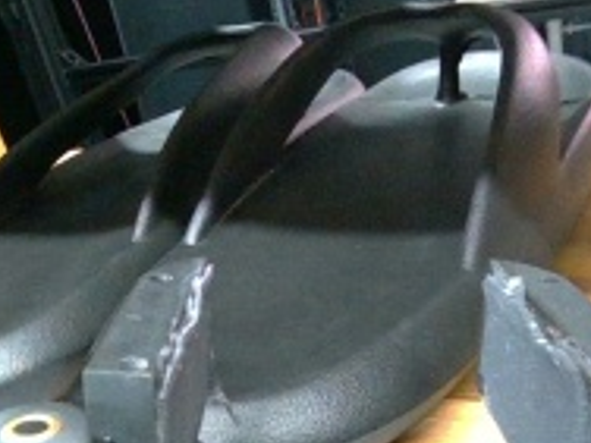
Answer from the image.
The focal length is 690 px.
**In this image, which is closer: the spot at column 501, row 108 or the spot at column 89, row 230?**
The spot at column 501, row 108.

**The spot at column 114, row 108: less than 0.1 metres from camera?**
No.

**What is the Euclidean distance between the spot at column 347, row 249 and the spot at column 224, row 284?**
About 0.03 metres.

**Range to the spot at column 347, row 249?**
About 0.18 metres.

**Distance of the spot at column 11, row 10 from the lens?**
About 1.44 metres.

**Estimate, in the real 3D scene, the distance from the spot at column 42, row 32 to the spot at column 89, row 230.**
About 1.39 metres.

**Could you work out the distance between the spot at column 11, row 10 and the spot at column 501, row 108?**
About 1.48 metres.

